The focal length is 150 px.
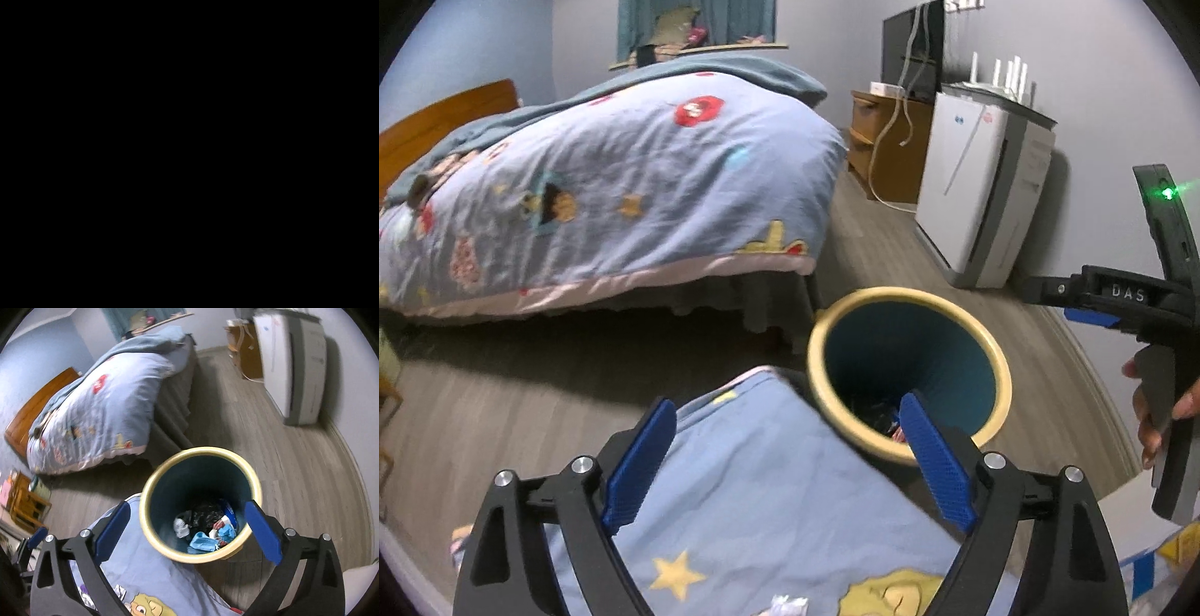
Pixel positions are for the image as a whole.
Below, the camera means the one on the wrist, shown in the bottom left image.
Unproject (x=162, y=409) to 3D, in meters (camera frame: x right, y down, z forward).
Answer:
(-0.081, -0.172, 0.437)

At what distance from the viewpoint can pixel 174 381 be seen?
594 millimetres

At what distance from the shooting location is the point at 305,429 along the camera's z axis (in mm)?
571

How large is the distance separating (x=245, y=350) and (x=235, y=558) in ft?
4.261

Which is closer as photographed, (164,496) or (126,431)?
(126,431)

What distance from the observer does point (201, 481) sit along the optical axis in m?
0.426

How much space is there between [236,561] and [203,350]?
119.85 inches

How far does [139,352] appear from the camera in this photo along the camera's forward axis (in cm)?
40.8

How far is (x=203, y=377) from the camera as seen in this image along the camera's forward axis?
1.306 metres

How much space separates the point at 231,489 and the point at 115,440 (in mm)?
350

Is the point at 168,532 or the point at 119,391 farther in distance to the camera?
the point at 168,532

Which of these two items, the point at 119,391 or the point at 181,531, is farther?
the point at 181,531

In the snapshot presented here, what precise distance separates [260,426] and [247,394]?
35.7 cm

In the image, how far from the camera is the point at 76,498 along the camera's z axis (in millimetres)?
841

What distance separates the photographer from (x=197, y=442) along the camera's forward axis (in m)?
0.764

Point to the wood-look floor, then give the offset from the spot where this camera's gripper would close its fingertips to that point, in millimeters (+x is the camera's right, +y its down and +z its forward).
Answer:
(296,462), offset (472, -40, 375)

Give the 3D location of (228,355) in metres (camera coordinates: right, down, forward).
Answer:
(0.610, -1.574, 1.650)

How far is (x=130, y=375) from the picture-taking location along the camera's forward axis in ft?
1.006
